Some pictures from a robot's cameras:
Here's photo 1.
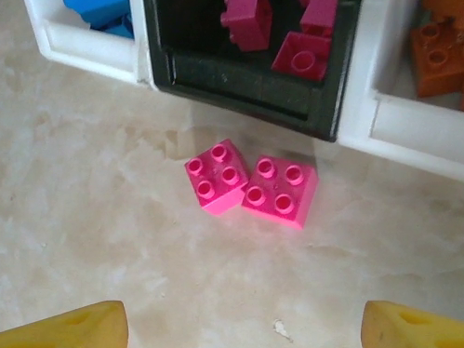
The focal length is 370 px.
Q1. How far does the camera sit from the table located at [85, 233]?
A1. 25 cm

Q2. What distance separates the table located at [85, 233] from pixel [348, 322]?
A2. 18 cm

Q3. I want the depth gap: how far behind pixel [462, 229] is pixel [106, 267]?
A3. 7 cm

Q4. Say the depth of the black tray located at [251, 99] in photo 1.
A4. 20 cm

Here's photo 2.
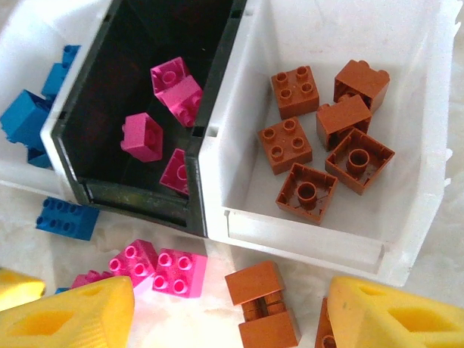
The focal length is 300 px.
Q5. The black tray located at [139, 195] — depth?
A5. 22 cm

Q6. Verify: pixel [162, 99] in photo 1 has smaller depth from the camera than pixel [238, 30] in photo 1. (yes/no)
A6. no

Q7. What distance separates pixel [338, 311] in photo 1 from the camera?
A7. 18 cm

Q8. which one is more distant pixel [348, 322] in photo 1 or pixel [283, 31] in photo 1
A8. pixel [283, 31] in photo 1

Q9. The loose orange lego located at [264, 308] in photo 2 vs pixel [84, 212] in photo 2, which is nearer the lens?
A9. the loose orange lego located at [264, 308] in photo 2

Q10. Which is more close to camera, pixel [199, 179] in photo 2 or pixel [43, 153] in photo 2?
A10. pixel [199, 179] in photo 2

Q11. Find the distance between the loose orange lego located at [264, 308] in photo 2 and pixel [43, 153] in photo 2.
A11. 25 cm

